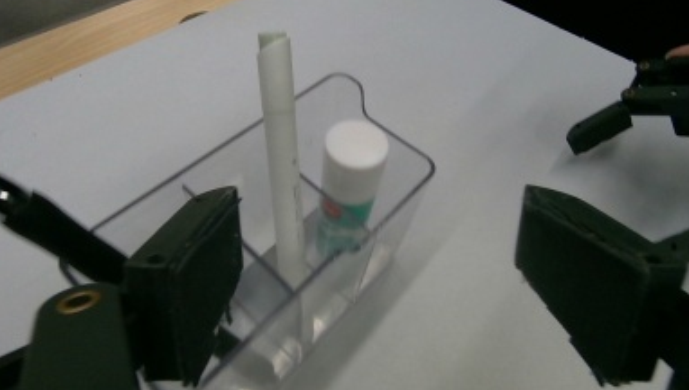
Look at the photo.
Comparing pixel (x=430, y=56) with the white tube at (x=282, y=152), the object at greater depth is pixel (x=430, y=56).
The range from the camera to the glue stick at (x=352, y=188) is 15.7 cm.
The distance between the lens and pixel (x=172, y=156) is 26.6 cm.
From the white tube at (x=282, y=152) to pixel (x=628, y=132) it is 30.7 cm.
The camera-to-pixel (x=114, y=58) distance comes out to 31.5 cm.
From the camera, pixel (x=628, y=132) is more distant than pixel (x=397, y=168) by 13.8 cm.
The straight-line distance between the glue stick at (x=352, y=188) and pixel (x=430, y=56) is 24.6 cm.
